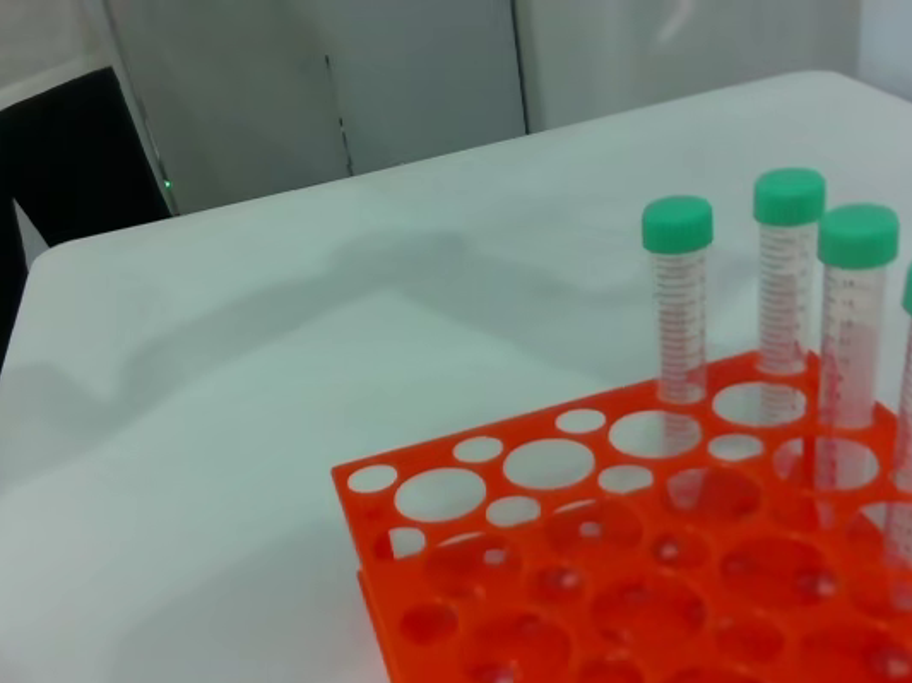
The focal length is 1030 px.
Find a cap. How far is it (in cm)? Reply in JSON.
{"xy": [675, 221], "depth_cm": 33.0}
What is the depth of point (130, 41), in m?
1.825
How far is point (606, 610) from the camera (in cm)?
30.1
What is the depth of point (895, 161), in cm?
66.9
